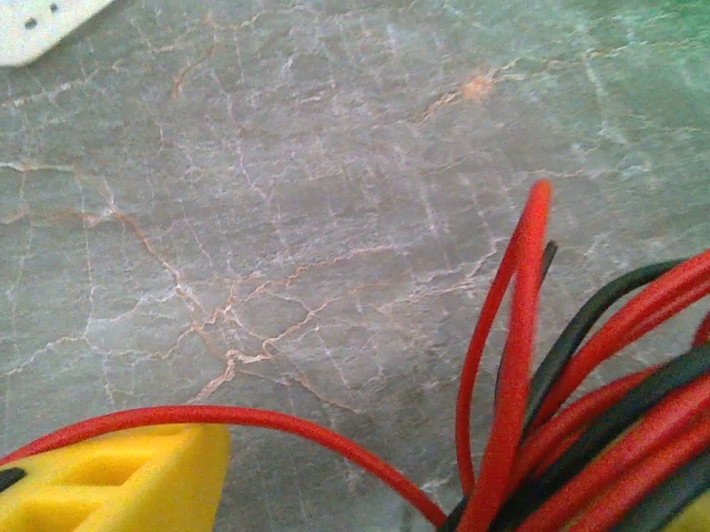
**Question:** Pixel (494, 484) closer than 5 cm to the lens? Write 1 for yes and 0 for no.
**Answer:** 0

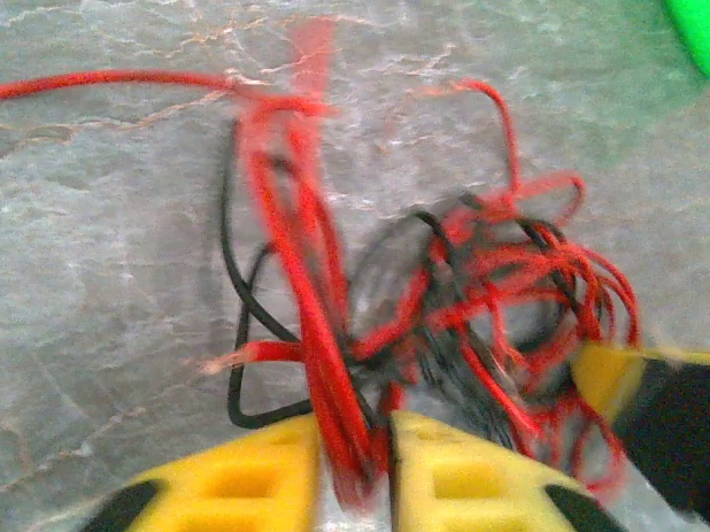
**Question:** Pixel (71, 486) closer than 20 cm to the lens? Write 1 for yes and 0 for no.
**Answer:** 1

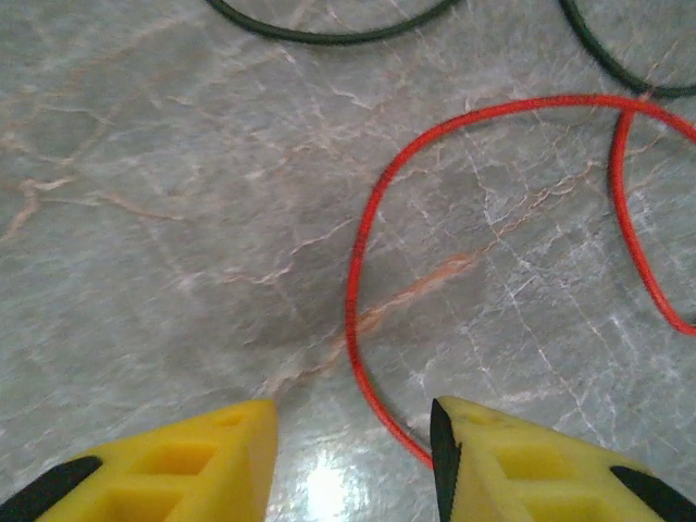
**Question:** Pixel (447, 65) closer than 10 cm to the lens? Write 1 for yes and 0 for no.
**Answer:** 0

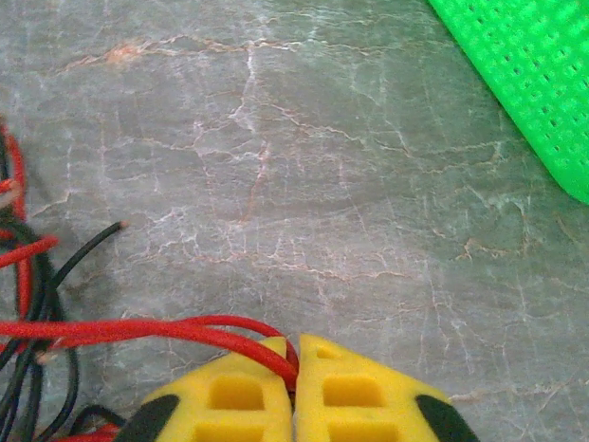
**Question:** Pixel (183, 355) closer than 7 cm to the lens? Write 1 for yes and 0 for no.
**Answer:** 0

